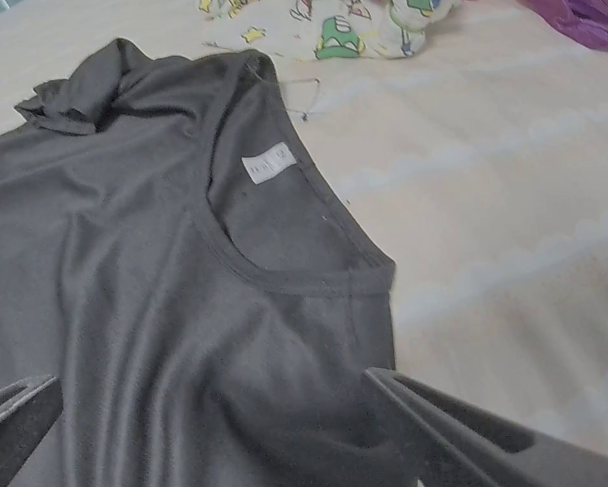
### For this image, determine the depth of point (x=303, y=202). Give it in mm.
195 mm

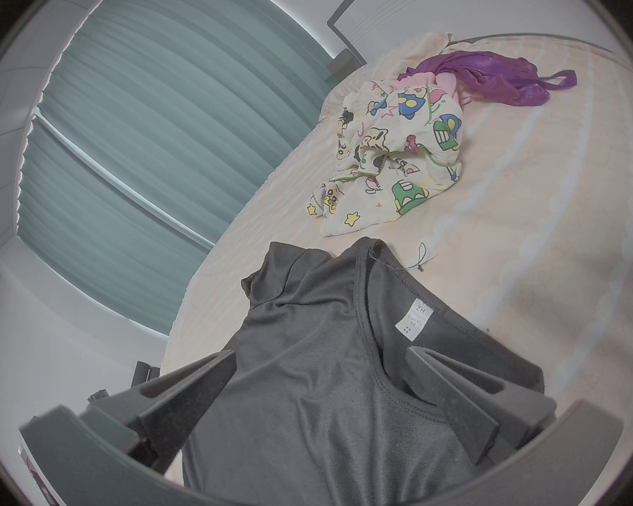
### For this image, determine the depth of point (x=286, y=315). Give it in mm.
241 mm

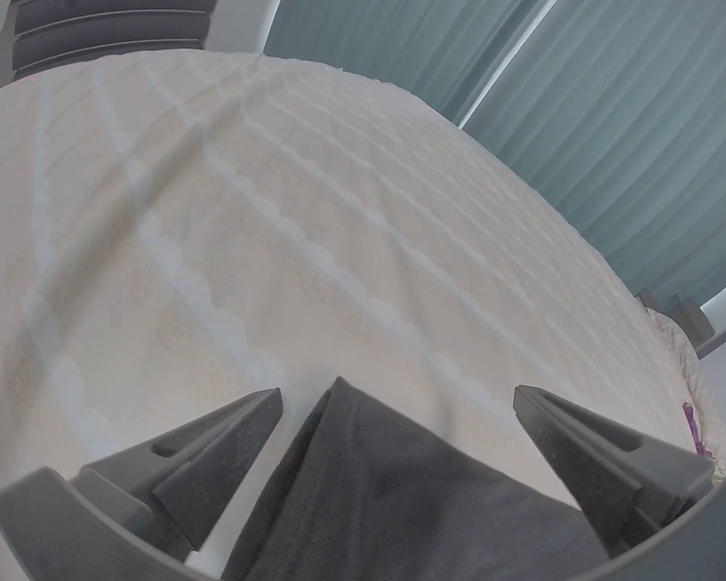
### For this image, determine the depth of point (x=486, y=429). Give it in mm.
144 mm

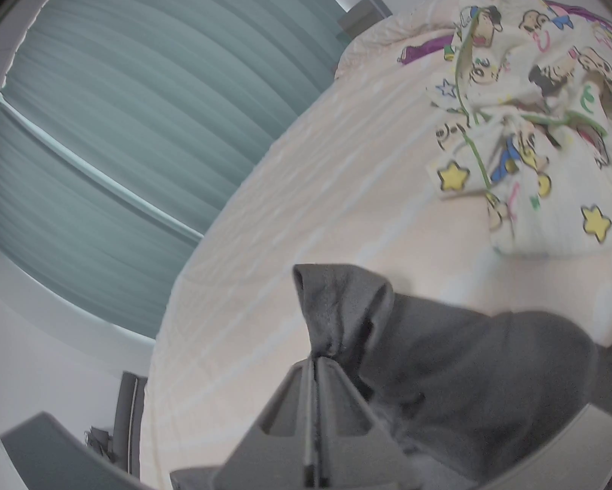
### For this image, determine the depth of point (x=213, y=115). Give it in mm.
989 mm

